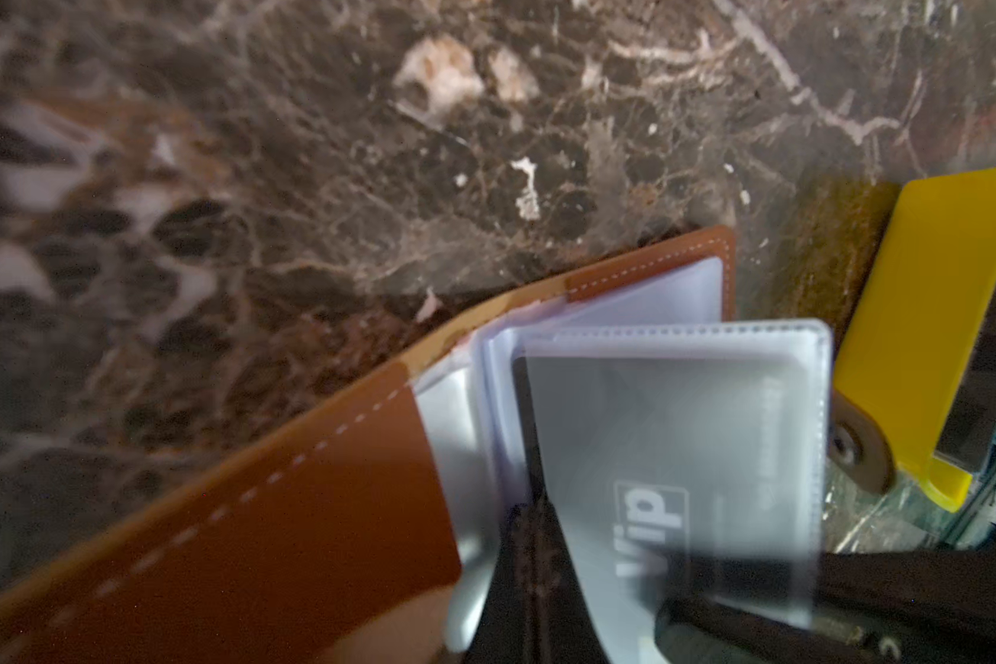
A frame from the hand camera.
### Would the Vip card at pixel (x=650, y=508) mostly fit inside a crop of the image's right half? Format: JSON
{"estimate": "yes"}

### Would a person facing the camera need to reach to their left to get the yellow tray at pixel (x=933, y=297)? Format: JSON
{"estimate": "yes"}

